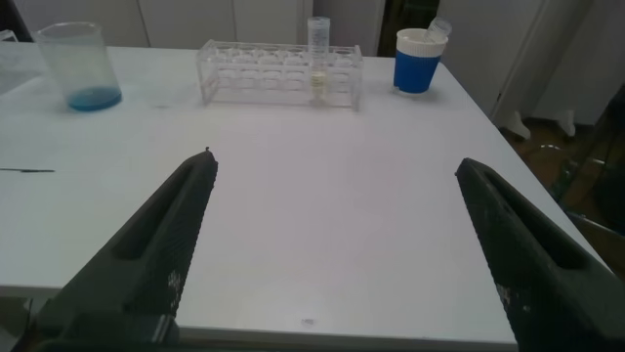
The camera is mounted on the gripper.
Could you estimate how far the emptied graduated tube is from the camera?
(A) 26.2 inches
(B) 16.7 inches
(B)
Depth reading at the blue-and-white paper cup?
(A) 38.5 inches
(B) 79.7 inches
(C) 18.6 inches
(C)
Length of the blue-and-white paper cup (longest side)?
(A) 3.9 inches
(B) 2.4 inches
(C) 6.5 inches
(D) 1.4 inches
(A)
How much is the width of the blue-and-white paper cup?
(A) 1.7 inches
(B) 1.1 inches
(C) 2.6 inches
(C)
